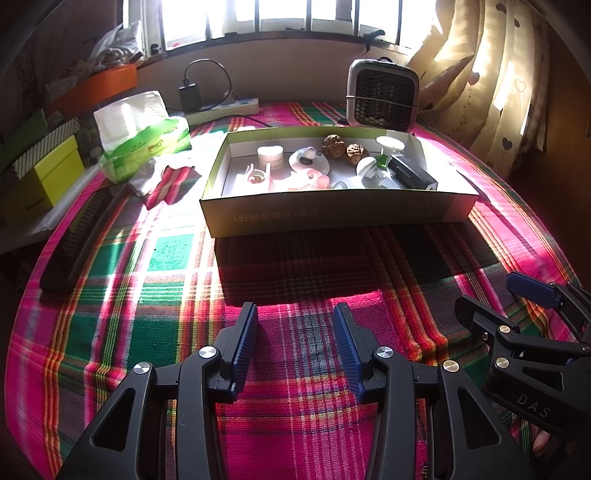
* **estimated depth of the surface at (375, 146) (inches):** 10.6
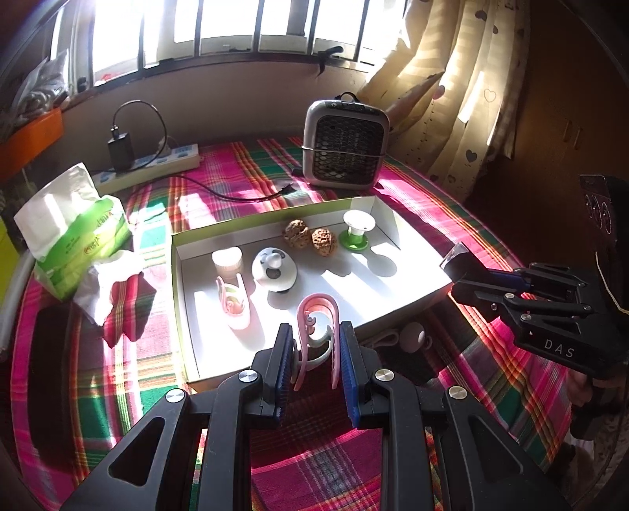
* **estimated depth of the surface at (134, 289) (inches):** 7.7
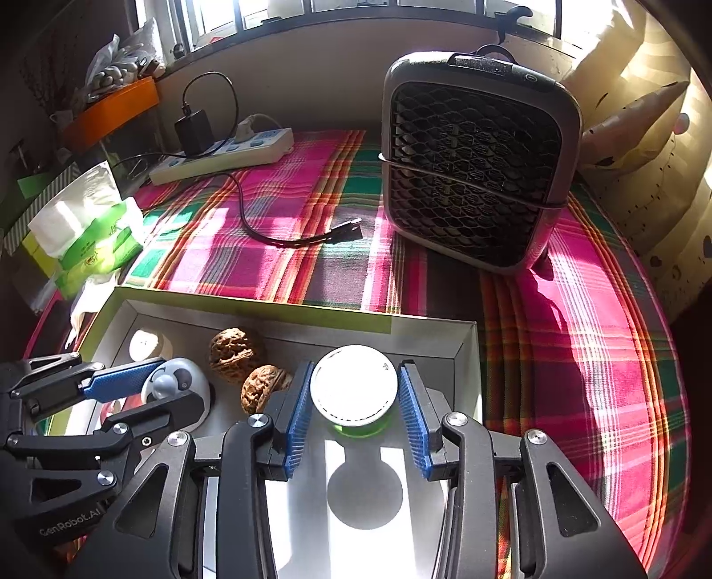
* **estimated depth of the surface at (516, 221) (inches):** 5.1
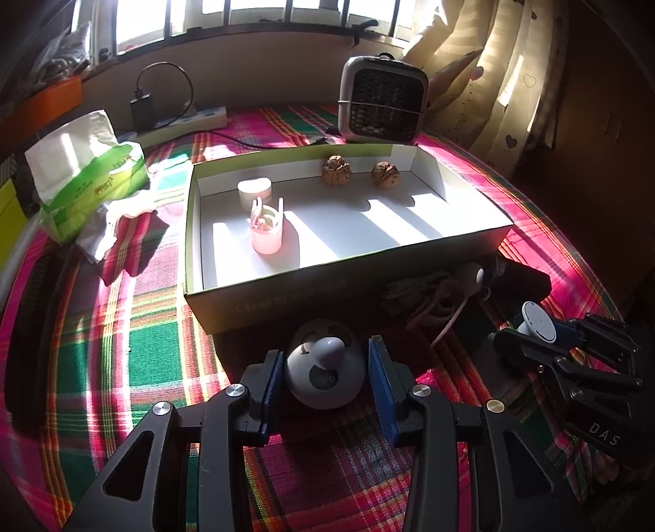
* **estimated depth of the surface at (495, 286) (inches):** 6.1
